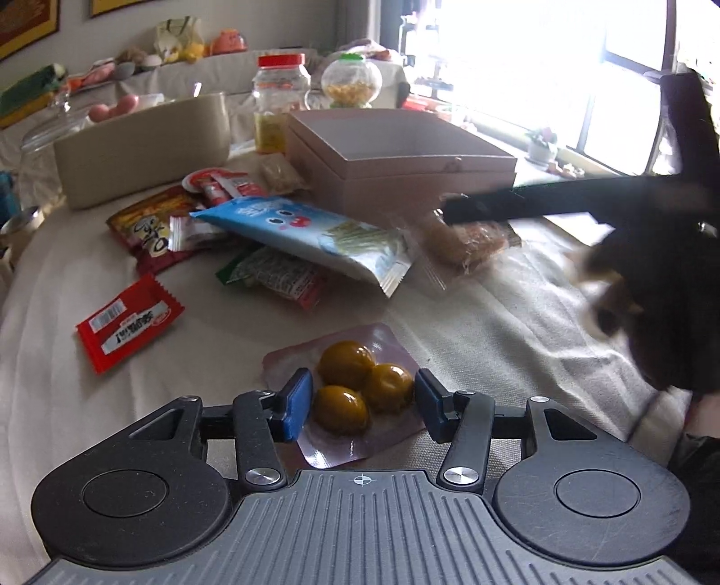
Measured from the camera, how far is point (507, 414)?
91mm

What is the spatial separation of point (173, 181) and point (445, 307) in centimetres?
36.2

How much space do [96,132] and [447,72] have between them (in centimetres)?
377.8

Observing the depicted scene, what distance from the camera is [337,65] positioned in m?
0.41

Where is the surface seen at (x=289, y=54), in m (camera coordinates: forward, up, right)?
(0.364, 0.331, -0.097)

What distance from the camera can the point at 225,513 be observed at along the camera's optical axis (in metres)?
0.05

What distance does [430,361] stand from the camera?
0.618 feet

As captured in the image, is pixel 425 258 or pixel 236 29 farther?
pixel 236 29

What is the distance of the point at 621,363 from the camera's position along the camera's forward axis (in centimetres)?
18.5

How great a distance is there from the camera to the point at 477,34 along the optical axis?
2455mm

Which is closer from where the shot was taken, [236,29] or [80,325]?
[80,325]

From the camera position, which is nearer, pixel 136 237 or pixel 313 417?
pixel 313 417

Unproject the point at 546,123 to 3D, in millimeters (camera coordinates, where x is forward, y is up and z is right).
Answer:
(2390, 1568, 1666)

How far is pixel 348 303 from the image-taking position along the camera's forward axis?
222 mm

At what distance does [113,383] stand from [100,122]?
321 mm

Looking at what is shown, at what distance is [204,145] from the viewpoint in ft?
1.17

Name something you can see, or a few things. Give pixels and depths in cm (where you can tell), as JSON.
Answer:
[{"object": "red-lidded jar", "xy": [279, 99], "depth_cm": 39.5}, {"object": "open pink box", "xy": [395, 153]}, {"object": "beige bin", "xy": [144, 149], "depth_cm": 31.4}, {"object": "red packet", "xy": [128, 324], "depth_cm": 18.7}, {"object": "blue snack bag", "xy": [315, 234], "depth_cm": 20.4}, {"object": "green-capped jar", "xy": [351, 81], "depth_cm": 41.8}]

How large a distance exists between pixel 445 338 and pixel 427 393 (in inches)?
3.48
